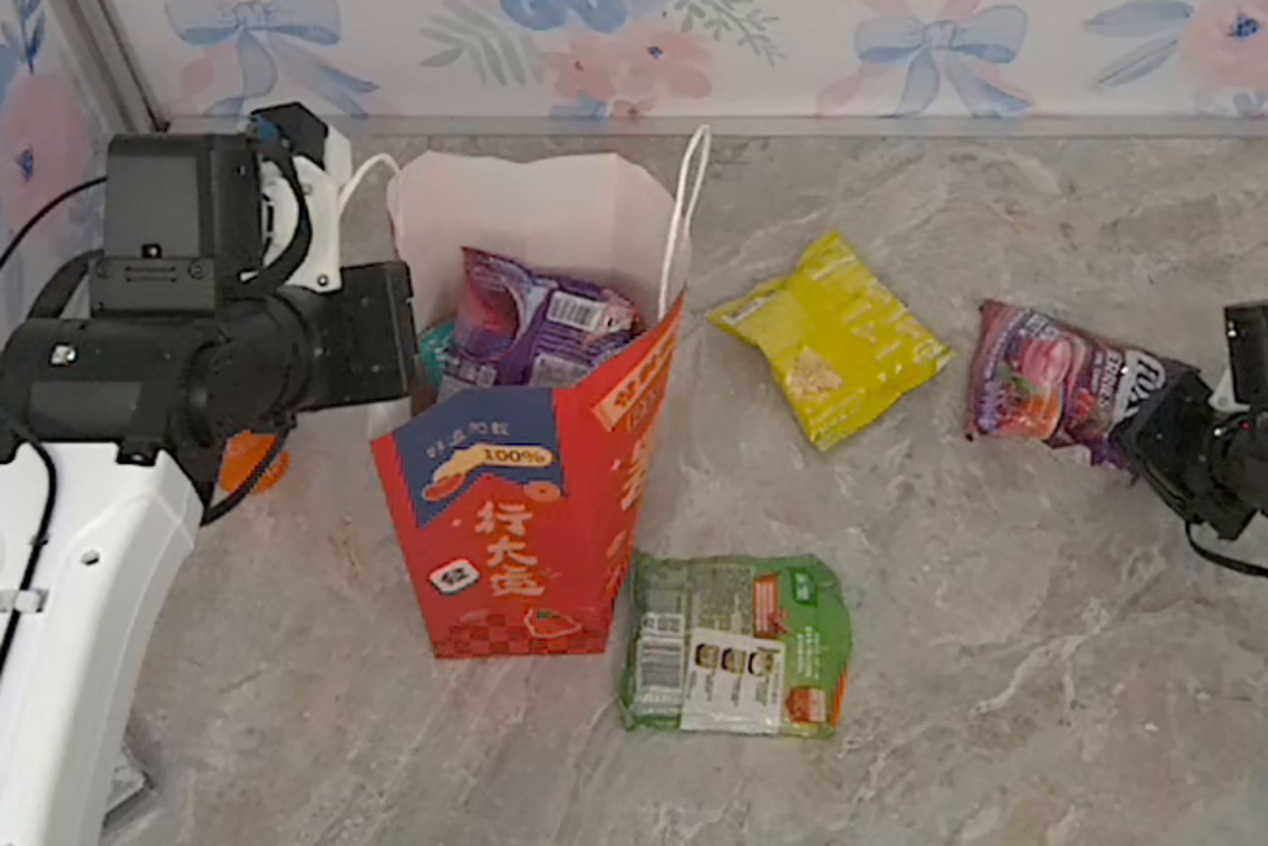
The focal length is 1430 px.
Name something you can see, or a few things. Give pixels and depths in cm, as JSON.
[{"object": "yellow snack packet", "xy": [839, 344], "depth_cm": 106.0}, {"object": "purple snack packet back side", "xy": [515, 329], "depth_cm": 86.9}, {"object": "red paper gift bag", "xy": [513, 501], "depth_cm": 81.6}, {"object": "small green snack packet", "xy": [758, 645], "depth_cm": 93.4}]
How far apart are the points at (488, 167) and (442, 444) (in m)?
0.175
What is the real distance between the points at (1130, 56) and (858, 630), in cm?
56.6
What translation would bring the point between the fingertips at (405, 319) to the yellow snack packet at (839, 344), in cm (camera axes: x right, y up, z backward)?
25.5, -2.7, -27.6
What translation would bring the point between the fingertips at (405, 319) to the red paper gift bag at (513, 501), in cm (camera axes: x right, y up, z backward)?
5.4, -10.5, -3.2
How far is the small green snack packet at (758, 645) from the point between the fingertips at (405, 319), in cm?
32.8
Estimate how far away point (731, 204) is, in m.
1.188
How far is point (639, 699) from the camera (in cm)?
90.1
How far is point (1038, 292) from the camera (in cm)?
112.7
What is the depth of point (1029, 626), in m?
0.949
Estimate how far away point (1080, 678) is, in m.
0.923
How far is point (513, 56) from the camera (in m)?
1.216
